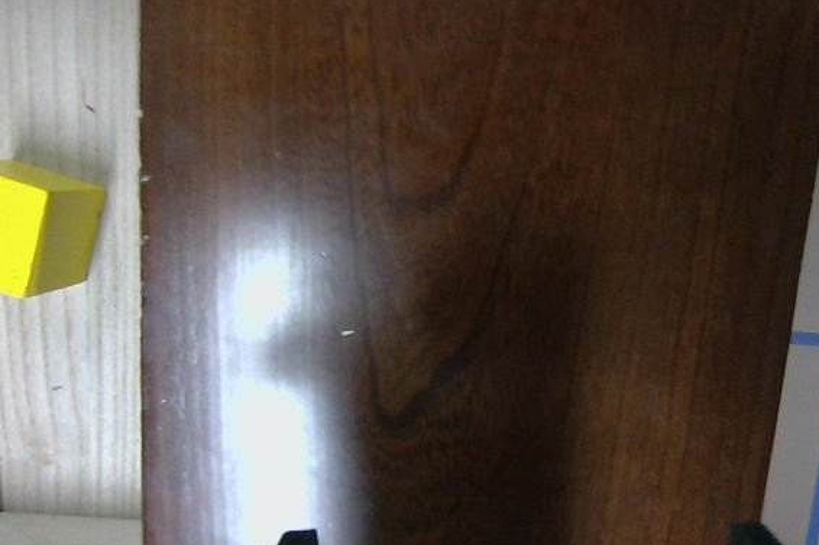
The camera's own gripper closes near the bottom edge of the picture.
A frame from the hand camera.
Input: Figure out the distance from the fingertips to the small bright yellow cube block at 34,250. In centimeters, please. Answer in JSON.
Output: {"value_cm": 25.7}
